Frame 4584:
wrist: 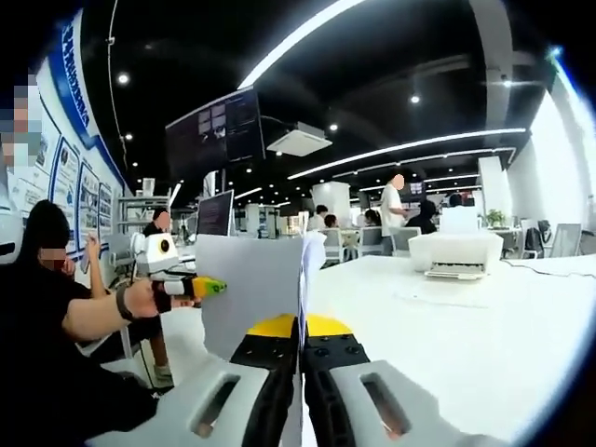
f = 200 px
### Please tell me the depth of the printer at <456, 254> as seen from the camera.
Approximately 58.5 cm.

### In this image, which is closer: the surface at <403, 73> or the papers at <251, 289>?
The papers at <251, 289> are nearer the lens.

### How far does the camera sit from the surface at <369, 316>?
Close to 41.4 cm.

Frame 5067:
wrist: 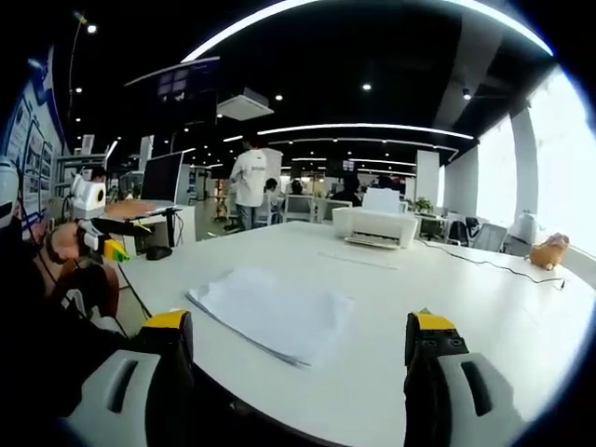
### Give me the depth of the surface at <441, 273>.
52.7 cm.

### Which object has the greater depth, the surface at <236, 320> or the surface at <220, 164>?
Looks like the surface at <220, 164>.

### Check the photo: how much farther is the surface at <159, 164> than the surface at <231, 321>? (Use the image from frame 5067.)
Close to 45.2 cm.

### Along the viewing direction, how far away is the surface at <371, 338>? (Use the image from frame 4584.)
31.7 cm or so.

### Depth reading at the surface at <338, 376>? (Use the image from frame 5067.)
About 19.4 cm.

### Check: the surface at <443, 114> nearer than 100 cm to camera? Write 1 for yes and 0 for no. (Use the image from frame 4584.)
0

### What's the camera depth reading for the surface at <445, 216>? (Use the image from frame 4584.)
I'd say 82.4 cm.

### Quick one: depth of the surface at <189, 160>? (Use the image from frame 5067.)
Looks like 508.9 cm.

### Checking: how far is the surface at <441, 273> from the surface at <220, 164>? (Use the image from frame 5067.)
About 562.9 cm.

